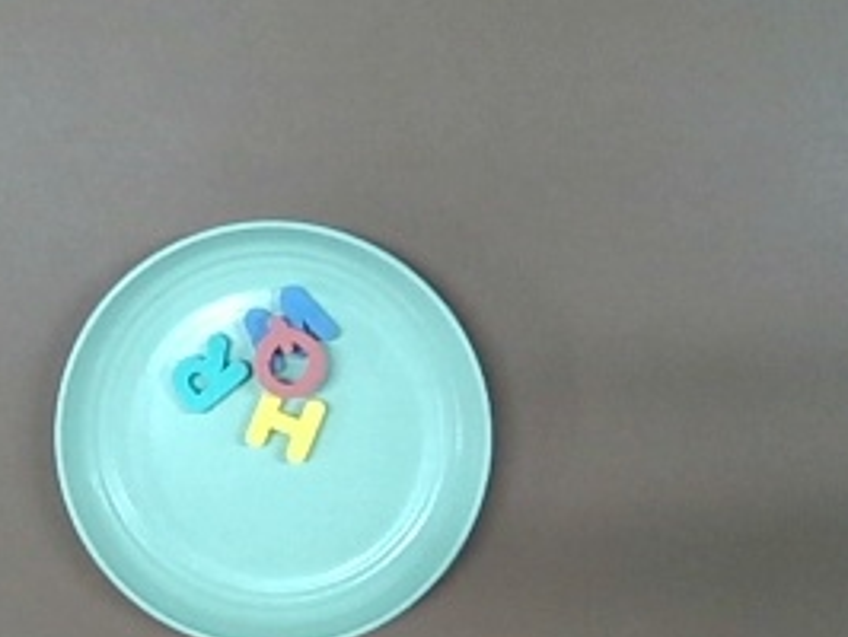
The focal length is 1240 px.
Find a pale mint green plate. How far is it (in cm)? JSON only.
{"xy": [253, 549], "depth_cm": 59.4}
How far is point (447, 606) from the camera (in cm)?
59.9
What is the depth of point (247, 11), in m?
0.566
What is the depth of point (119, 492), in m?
0.588
